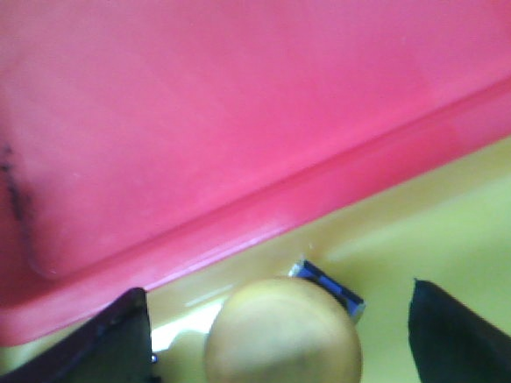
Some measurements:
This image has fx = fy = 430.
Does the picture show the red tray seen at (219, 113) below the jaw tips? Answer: Nope
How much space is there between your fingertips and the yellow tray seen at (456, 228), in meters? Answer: Roughly 0.088 m
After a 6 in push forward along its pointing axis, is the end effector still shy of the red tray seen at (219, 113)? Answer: Nope
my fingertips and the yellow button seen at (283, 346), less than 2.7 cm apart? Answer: Yep
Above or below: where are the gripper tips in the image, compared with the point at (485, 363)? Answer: Above
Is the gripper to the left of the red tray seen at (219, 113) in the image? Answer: Nope
